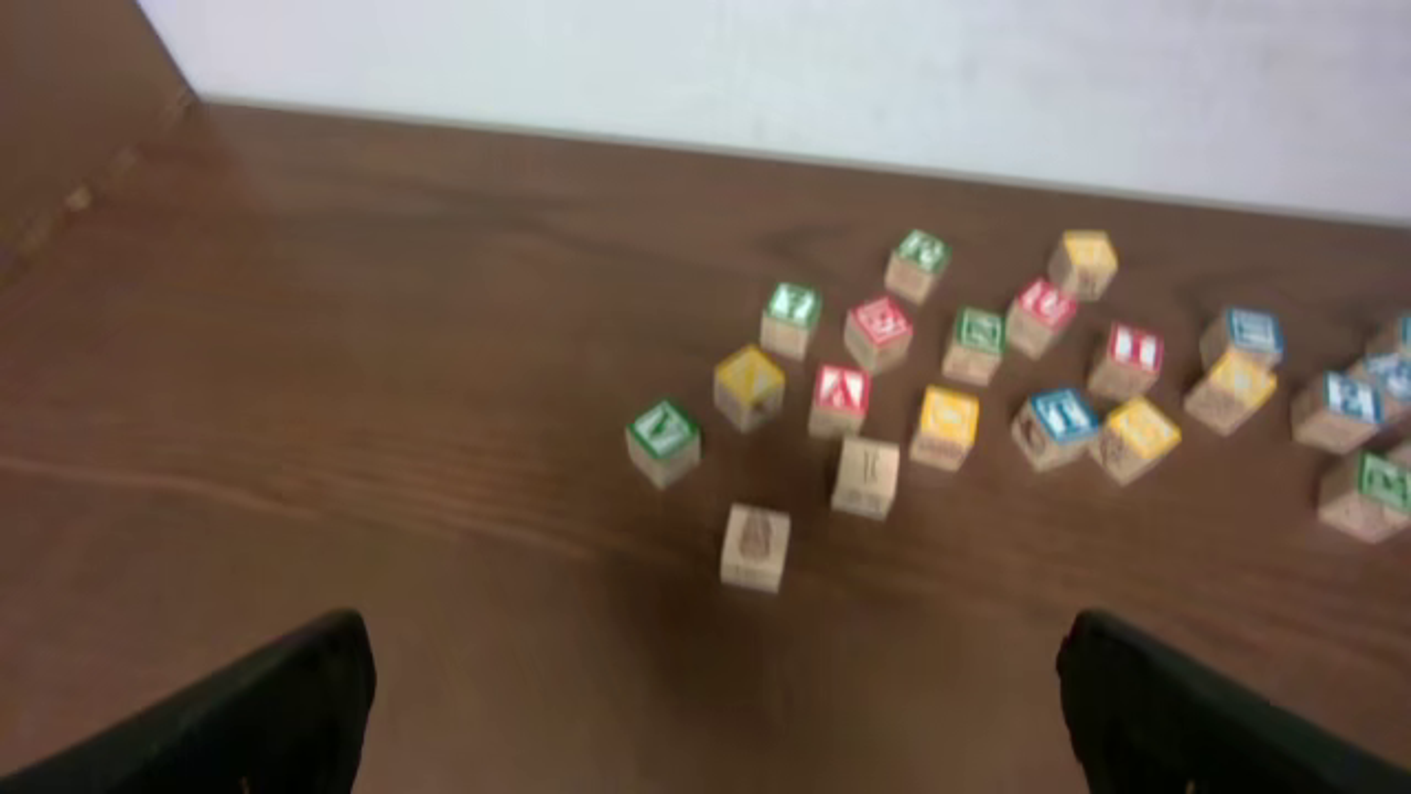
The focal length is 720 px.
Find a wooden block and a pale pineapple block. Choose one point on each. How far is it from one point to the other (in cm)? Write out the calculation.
Wooden block: pixel (1054, 426), depth ~ 39.5 cm
Pale pineapple block: pixel (942, 442), depth ~ 39.5 cm
Gap across the image ~ 6.3 cm
Depth gap = 39.5 - 39.5 = 0.0 cm
Total distance = sqrt(gap across the image**2 + depth gap**2) = sqrt(6.3**2 + 0.0**2) = 6.3 cm
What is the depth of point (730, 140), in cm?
57.5
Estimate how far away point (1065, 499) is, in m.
0.403
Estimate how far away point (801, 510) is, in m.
0.398
